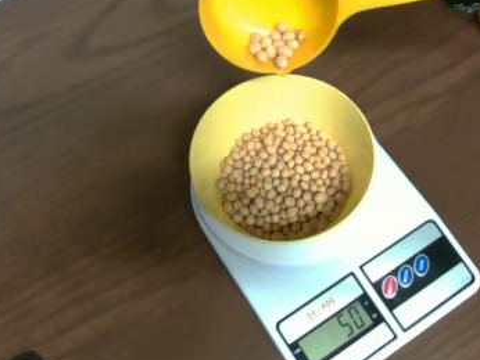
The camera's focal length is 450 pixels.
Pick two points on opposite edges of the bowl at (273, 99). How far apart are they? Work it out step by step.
Physical size ≈ 11.8 cm
Edge pixels: (190, 169), (373, 169)
Size in pixels = 373 − 190 = 183 px
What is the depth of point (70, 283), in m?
0.351
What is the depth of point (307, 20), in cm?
21.9
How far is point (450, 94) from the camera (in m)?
0.399
